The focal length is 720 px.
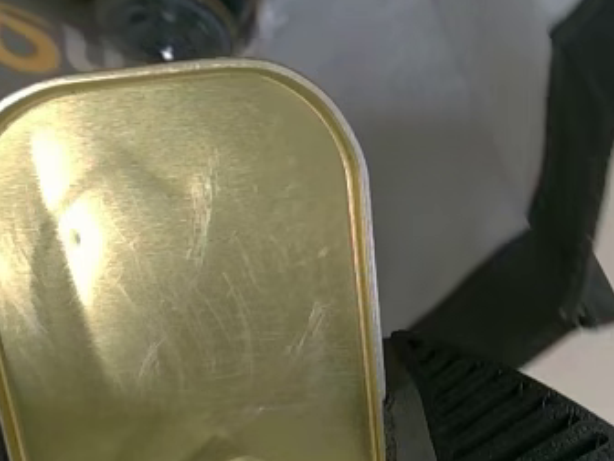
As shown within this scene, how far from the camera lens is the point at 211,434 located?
99 millimetres

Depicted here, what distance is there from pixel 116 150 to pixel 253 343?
0.105 ft

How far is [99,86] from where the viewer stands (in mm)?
95

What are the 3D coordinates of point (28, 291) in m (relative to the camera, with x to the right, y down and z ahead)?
(-0.038, 0.008, 0.095)

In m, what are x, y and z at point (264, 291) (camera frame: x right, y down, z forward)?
(-0.006, 0.009, 0.100)

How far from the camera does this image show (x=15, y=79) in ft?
0.920

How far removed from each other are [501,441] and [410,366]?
21mm

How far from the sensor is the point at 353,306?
10.2 centimetres

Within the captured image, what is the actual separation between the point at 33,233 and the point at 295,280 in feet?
0.118

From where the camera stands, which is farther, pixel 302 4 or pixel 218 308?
pixel 302 4

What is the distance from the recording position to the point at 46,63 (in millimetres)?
298

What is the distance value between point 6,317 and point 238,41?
0.786ft

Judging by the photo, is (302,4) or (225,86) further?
(302,4)

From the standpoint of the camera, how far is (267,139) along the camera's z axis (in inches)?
3.89

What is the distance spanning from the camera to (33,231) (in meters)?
0.095

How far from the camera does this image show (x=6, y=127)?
0.093 meters

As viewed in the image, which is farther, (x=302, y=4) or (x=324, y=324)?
(x=302, y=4)

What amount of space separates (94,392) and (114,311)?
0.46 inches

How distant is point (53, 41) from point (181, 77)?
0.238m

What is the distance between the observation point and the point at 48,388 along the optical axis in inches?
3.77

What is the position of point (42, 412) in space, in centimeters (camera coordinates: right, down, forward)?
(-3.7, 2.5, 9.6)
